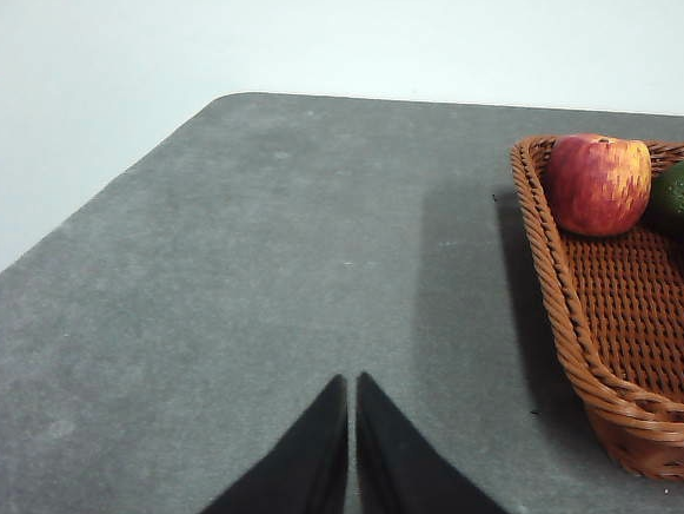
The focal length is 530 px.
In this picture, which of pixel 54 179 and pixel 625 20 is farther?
pixel 54 179

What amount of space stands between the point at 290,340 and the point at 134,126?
581 millimetres

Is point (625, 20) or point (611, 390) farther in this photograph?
point (625, 20)

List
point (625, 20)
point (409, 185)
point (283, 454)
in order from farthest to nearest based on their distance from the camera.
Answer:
point (625, 20)
point (409, 185)
point (283, 454)

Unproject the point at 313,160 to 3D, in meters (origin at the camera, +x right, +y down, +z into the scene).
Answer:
(-0.028, -0.096, 0.534)

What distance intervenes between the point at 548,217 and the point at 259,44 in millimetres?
501

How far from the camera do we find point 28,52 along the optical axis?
0.74m

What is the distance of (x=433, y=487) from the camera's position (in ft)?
0.25

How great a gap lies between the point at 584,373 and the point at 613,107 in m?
0.58

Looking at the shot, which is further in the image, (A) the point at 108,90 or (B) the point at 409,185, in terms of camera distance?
(A) the point at 108,90

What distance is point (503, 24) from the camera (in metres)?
0.64

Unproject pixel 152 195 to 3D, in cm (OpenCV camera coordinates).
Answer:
(-16.2, -5.3, 46.4)

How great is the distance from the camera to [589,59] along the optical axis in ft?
2.13

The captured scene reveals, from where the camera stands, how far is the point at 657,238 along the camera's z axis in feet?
1.26

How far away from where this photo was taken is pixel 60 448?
24.6 cm

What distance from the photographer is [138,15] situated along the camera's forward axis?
69.6 centimetres

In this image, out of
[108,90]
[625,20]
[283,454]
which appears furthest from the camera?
[108,90]

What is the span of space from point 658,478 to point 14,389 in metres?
0.31

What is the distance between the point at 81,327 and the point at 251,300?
98 mm

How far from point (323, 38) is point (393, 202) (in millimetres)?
322

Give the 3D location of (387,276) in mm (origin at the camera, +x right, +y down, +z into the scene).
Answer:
(31, 13, 362)

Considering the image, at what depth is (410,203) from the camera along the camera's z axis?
45.5 cm

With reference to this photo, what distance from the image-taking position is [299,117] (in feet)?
2.18
